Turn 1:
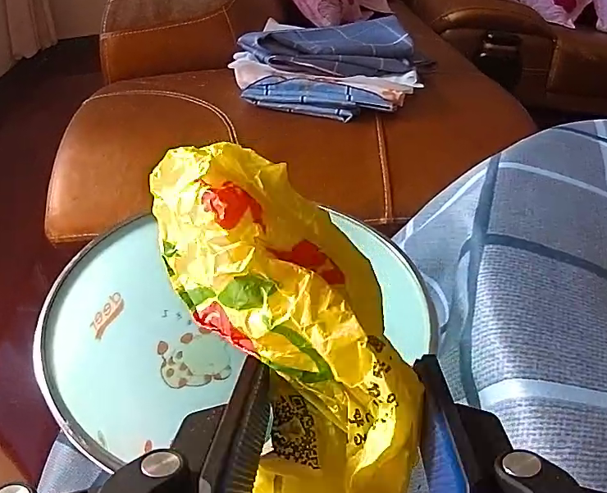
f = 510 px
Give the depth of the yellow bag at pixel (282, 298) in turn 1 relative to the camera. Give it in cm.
10.7 centimeters

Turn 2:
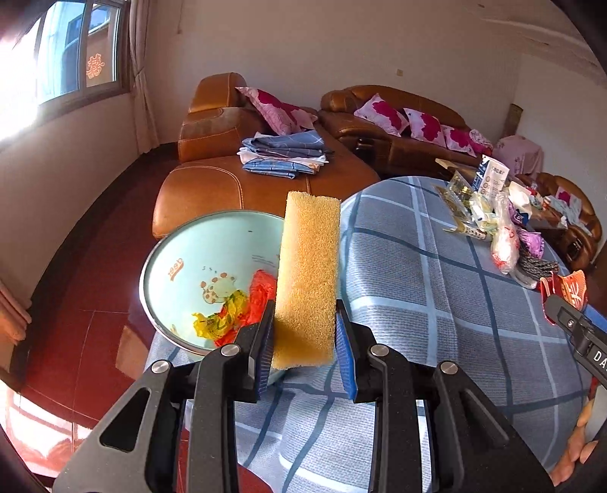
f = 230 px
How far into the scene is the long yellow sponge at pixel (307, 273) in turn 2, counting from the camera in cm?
11.3 centimeters

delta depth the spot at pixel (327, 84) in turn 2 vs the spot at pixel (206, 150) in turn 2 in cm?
110.2 centimeters

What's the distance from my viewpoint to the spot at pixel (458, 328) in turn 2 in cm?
18.9 centimeters

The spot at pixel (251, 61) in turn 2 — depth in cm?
181.2 centimeters

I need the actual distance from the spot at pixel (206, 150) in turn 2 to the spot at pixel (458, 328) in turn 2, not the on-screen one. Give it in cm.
120.4 centimeters

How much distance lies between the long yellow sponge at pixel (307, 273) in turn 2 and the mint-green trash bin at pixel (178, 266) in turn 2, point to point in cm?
26.1 centimeters

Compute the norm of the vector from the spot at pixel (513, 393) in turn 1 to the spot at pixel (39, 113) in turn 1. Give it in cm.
220.4 centimeters

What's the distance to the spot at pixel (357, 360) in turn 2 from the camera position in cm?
7.6 centimeters

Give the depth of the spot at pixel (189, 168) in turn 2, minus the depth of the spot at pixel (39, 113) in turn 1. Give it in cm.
-99.9 centimeters

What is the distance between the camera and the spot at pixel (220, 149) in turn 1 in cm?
12.2 centimeters

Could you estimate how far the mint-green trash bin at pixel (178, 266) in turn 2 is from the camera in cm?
30.1 centimeters

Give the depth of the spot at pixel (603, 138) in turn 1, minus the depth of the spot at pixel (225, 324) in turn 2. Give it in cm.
6.0 centimeters

